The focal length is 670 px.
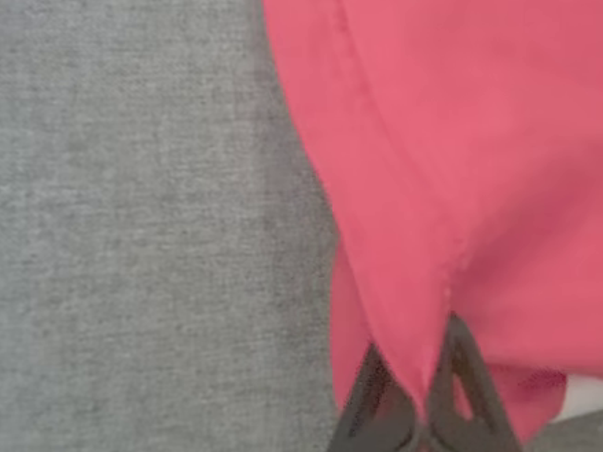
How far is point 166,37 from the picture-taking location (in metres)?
0.17

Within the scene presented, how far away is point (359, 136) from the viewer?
14.2 cm

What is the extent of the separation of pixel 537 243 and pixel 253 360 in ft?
0.21

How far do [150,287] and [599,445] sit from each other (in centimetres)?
10.7

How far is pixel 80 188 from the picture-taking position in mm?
154

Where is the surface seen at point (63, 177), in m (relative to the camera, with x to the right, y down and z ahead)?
(-0.050, -0.010, 0.155)

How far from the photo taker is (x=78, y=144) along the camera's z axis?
6.19 inches

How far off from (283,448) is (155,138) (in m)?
0.07

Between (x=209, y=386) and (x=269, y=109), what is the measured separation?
6.5 centimetres

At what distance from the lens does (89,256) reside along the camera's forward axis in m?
0.15

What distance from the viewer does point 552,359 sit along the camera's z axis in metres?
0.12

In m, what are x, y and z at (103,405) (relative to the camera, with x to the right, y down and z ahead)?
(-0.039, 0.036, 0.141)

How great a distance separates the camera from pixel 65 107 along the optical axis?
6.30 inches

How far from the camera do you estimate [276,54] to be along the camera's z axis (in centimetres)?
15.8

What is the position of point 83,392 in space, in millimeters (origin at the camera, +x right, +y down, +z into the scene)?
(-43, 34, 141)

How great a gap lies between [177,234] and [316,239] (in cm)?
3.0

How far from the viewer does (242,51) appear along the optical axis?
0.17 metres
